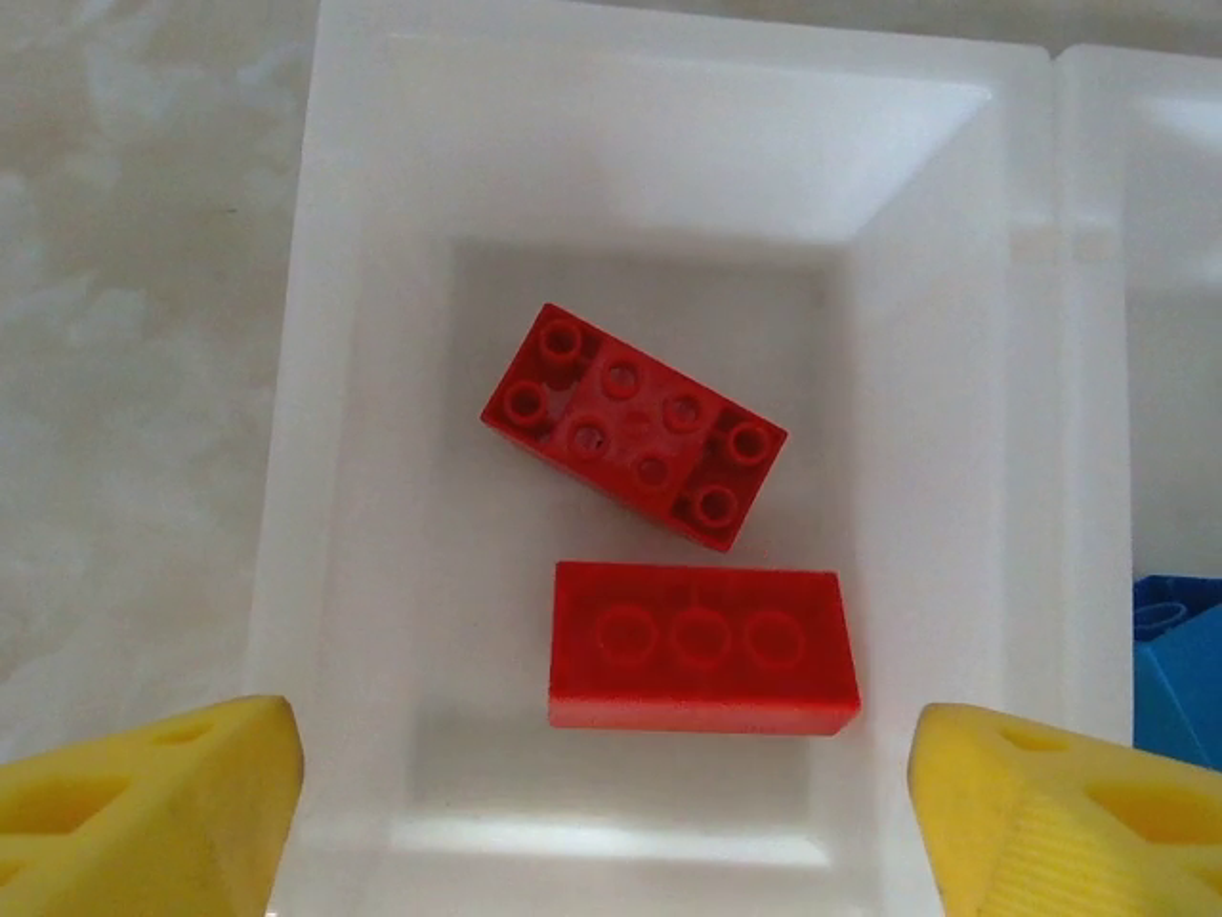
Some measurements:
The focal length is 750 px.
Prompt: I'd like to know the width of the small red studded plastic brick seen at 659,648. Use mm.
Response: 36 mm

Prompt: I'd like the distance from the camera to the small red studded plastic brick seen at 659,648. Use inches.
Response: 6.3 in

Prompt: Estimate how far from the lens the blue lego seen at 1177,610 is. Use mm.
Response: 173 mm

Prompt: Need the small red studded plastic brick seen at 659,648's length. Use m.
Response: 0.063 m

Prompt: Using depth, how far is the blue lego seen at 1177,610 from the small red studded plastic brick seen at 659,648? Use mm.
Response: 123 mm

